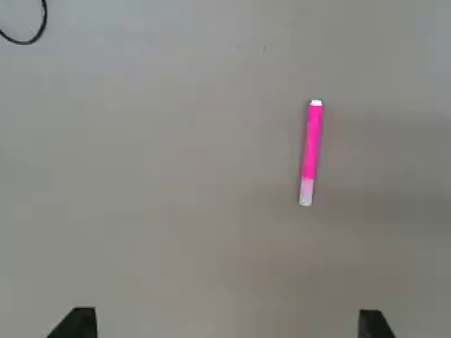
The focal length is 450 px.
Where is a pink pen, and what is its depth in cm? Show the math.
Pixel: (311, 152)
Edge pixels: (306, 205), (316, 100)
Size in pixels = sqrt((316 - 306)**2 + (205 - 100)**2) = 105 px
True size ~ 13.2 cm
Depth = focal length * true size / size in pixels = 450 * 13.2 / 105 = 56.6 cm
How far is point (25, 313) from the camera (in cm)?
62.5
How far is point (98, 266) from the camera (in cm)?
60.5
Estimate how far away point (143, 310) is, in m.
0.62
